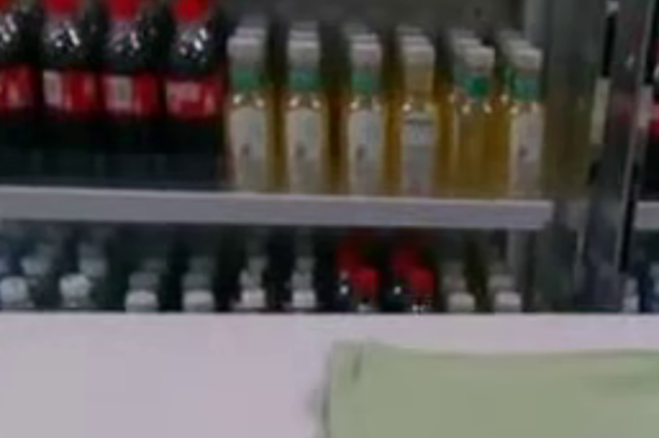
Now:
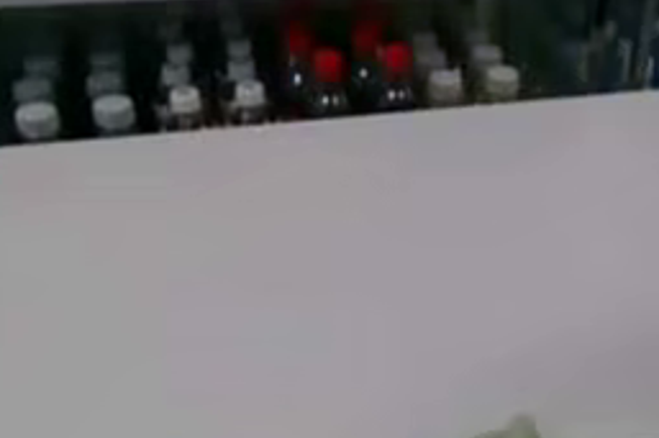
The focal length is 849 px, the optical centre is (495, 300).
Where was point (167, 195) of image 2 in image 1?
[191, 342]
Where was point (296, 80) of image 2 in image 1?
[342, 290]
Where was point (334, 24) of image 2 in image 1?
[381, 250]
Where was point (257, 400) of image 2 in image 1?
out of view
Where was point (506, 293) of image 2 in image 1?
[375, 415]
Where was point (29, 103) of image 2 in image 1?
[138, 290]
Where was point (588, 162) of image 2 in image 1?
[467, 348]
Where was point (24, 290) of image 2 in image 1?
[93, 384]
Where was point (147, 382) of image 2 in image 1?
[146, 436]
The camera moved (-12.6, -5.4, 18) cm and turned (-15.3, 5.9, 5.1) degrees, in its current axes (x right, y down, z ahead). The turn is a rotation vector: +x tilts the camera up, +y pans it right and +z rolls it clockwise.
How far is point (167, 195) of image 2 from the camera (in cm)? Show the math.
In image 1: (191, 342)
Lens distortion: small
Without the rotation = (191, 342) rotated by (15.3, -5.9, -5.1) degrees = (76, 142)
Parallax in x = 76 - 167 = -91 px
Pixels from centre = 76 - 495 = -419 px
Depth = (focal length · move right - pixels from centre · move ahead) / parallax = (849 · (-12.6) - (-419) · 18) / (-91) = (-10697.4 - (-7542)) / (-91) = -3155.4 / (-91) = 34.7 cm
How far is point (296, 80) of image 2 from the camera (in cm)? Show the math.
In image 1: (342, 290)
Lens distortion: small
Without the rotation = (342, 290) rotated by (15.3, -5.9, -5.1) degrees = (231, 73)
Parallax in x = 231 - 296 = -65 px
Pixels from centre = 231 - 495 = -264 px
Depth = (focal length · move right - pixels from centre · move ahead) / parallax = (849 · (-12.6) - (-264) · 18) / (-65) = (-10697.4 - (-4752)) / (-65) = -5945.4 / (-65) = 91.5 cm
